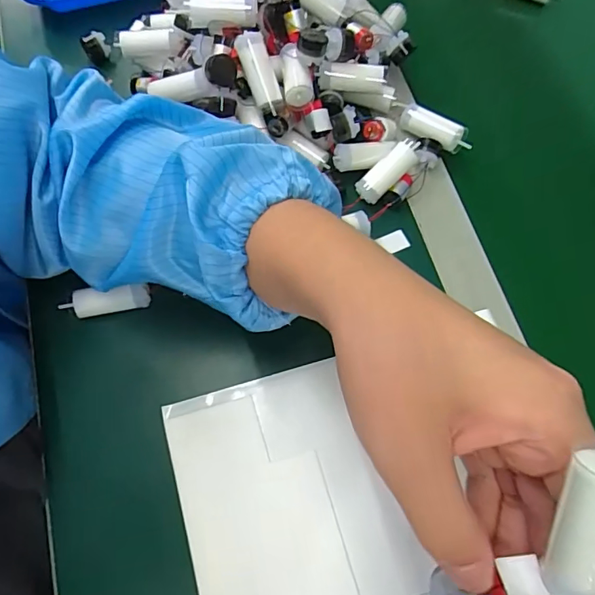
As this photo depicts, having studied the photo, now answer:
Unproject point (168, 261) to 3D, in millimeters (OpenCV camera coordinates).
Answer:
(-69, -19, 254)

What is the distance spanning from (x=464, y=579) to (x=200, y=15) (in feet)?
1.255

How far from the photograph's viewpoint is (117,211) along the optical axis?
254mm

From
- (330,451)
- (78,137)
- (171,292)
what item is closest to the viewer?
(78,137)

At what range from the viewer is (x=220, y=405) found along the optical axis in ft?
1.039

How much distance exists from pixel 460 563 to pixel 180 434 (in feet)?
0.647

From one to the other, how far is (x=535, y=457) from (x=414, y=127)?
296mm

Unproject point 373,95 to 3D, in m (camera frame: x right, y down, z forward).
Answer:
(0.062, -0.164, 0.387)

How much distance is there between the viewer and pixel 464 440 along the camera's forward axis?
0.173 m

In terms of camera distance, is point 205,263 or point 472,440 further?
point 205,263

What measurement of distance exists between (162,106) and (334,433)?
228 millimetres

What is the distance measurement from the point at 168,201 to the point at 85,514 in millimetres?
241

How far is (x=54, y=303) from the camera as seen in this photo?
0.333 meters

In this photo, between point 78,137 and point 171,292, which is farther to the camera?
point 171,292

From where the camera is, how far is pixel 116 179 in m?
0.251

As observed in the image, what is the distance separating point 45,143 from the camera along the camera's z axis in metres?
0.248

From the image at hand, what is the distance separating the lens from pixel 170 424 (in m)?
0.314

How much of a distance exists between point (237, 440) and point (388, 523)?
108mm

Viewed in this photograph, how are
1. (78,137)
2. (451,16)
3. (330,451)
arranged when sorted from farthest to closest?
(451,16) > (330,451) > (78,137)

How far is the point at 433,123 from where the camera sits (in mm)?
379

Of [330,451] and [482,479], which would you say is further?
[330,451]

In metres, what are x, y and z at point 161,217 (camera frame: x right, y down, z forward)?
(-0.067, -0.039, 0.234)

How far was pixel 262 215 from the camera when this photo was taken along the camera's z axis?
0.215 metres
